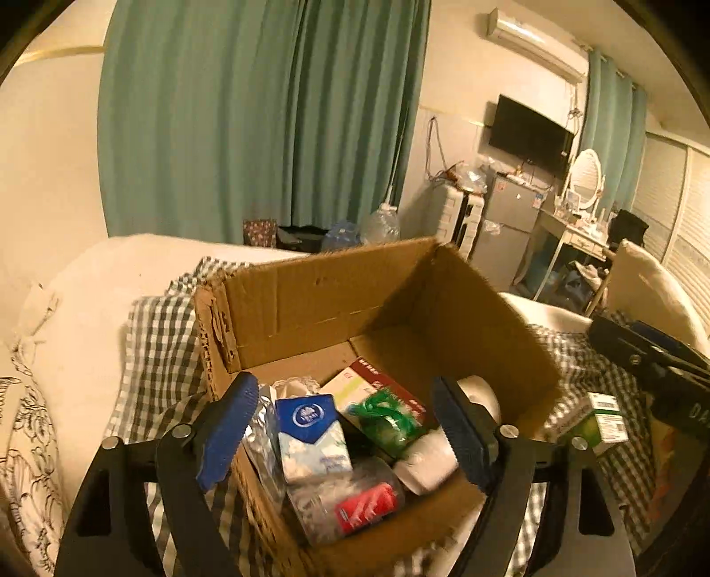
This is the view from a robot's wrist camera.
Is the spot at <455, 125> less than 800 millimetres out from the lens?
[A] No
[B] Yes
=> A
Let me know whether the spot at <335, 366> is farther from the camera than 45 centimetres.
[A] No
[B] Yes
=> A
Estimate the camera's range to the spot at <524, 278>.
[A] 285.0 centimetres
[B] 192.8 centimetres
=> B
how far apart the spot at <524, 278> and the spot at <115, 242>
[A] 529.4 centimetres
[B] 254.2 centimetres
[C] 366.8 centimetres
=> B
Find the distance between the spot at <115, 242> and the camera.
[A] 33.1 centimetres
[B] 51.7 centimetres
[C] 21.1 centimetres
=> B
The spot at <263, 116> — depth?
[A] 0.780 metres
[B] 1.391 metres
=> B
